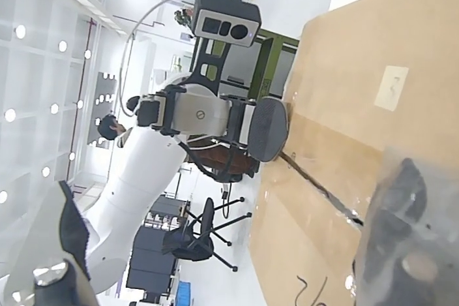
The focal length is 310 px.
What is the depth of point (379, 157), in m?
0.15
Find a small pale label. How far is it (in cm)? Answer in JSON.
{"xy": [393, 79], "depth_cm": 15.1}
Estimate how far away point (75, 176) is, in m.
6.46
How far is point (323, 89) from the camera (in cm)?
22.7
